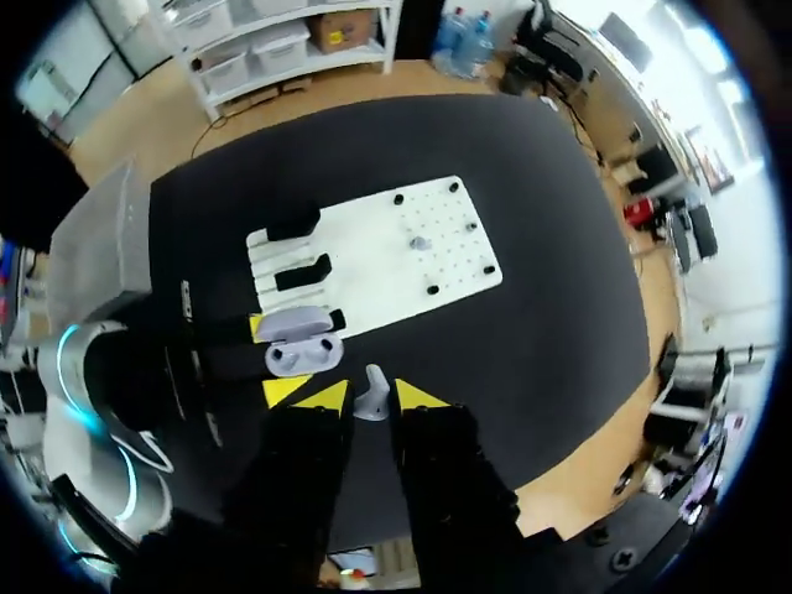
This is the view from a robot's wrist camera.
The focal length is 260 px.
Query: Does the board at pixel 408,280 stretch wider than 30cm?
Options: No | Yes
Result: No
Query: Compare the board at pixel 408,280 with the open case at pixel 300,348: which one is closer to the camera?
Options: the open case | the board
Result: the open case
